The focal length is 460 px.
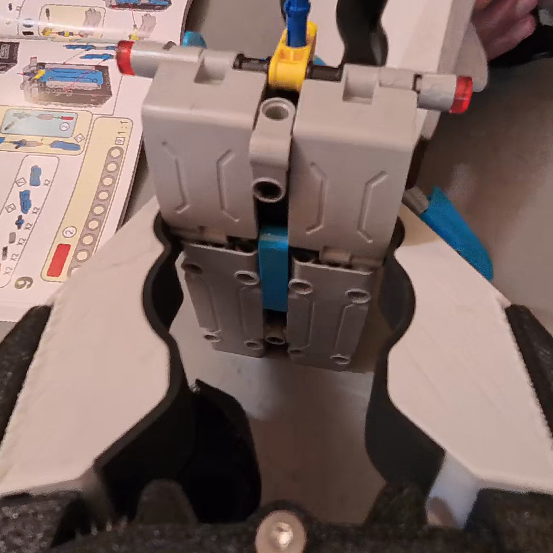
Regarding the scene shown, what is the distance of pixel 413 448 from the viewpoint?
71mm

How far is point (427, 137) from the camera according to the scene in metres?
0.133

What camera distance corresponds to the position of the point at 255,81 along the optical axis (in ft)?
0.313

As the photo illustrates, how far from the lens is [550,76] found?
0.259 meters

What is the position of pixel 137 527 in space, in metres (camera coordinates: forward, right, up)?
(0.055, -0.016, -0.028)

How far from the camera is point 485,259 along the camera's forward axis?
0.548 feet

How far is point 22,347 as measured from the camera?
3.27 inches

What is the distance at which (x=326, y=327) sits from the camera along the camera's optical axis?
0.144m

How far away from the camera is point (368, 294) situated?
0.125 metres

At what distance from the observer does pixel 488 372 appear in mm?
77
